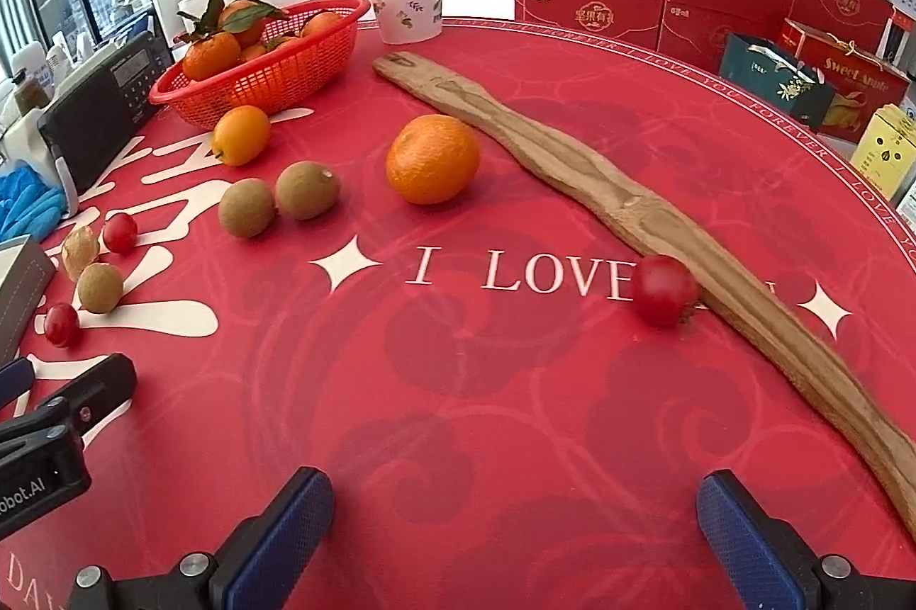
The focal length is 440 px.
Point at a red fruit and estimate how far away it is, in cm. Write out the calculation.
Position in the image: (668, 295)
Edges: (631, 275), (695, 307)
Size in the image = sqrt((695 - 631)^2 + (307 - 275)^2) = 72 px
Real size: about 2.2 cm
Distance from the camera = focal length * real size / size in the image = 440 * 2.2 / 72 = 13.4 cm
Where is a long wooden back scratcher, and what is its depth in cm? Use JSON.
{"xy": [829, 387], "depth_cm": 11.6}
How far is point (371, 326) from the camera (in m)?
0.14
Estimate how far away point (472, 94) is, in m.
0.21
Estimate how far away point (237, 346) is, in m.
0.14
